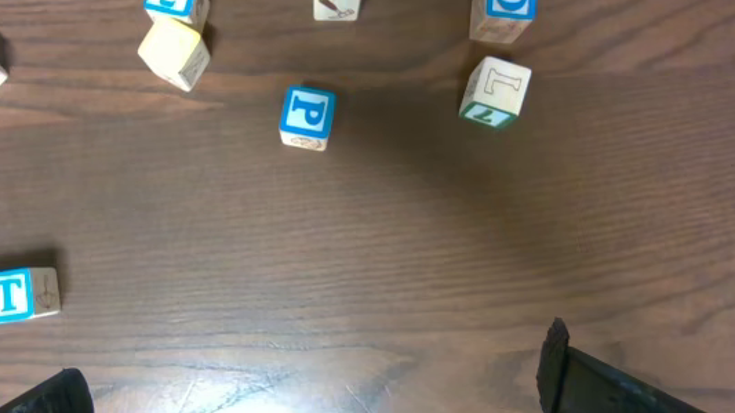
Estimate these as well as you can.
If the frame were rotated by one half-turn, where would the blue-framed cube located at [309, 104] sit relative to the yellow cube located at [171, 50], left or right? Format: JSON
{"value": "left"}

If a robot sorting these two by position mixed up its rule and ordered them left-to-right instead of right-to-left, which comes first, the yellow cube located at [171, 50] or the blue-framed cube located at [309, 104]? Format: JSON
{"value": "the yellow cube"}

